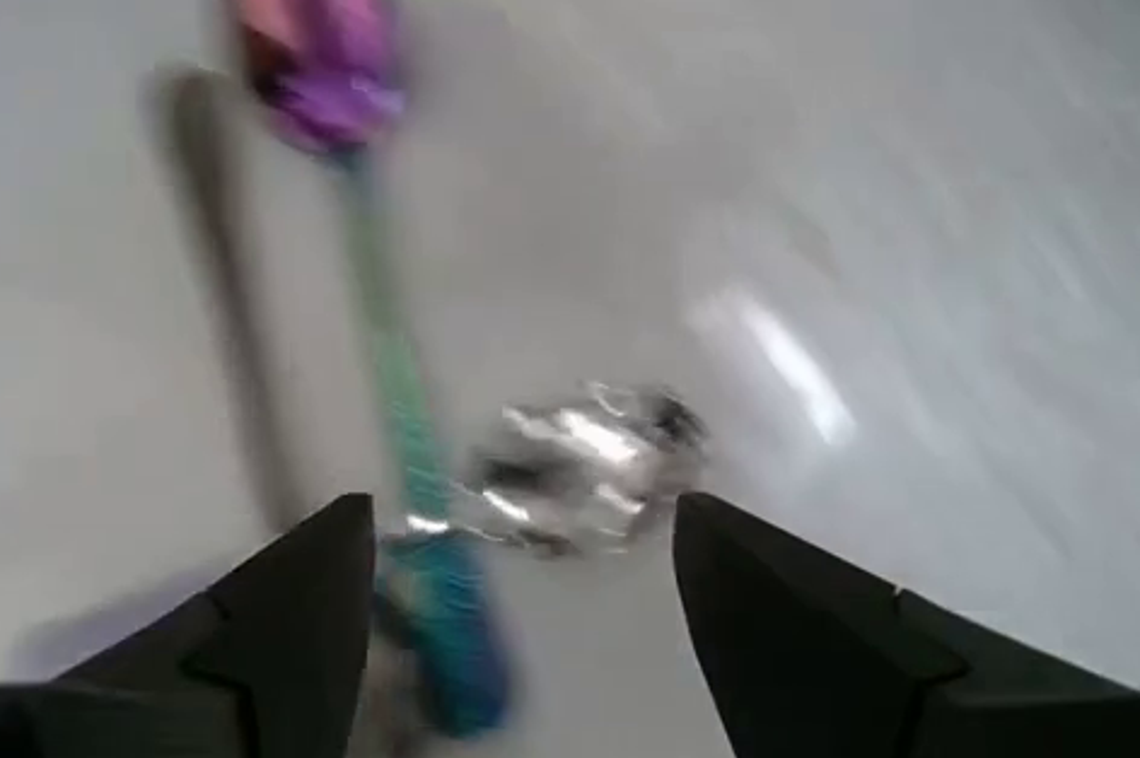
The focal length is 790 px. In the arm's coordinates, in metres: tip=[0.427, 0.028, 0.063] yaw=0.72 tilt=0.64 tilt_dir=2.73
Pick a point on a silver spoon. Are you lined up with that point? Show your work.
Silver spoon: pixel (590, 476)
Where the gripper would land if lowered straight down: (593, 540)
Error right in the image ≈ 0.000 m
Error up in the image ≈ 0.013 m
Image right, in the arm's axes = (cos(yaw), sin(yaw)) = (cos(0.72), sin(0.72)) = (0.752, 0.659)
Image up, in the arm's axes = (-sin(yaw), cos(yaw)) = (-0.659, 0.752)
Move = error right × image right + error up × image up = 0.000 × (0.752, 0.659) + 0.013 × (-0.659, 0.752) = (-0.009, 0.010) m
New position = tip + move = (0.427, 0.028) + (-0.009, 0.010) = (0.418, 0.038) m
Distance to move = √((-0.009)² + 0.010²) = 0.013 m
Lined up (within 0.02 m)? 0.013 < 0.02, so yes
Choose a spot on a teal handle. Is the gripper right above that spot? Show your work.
Teal handle: pixel (448, 602)
Where the gripper would land if lowered straight down: (593, 540)
Error right in the image ≈ -0.032 m
Error up in the image ≈ -0.013 m
Image right, in the arm's axes = (cos(yaw), sin(yaw)) = (cos(0.72), sin(0.72)) = (0.752, 0.659)
Image up, in the arm's axes = (-sin(yaw), cos(yaw)) = (-0.659, 0.752)
Move = error right × image right + error up × image up = -0.032 × (0.752, 0.659) + (-0.013) × (-0.659, 0.752) = (-0.015, -0.031) m
New position = tip + move = (0.427, 0.028) + (-0.015, -0.031) = (0.412, -0.003) m
Distance to move = √((-0.015)² + (-0.031)²) = 0.034 m
Lined up (within 0.02 m)? 0.034 ≥ 0.02, so no
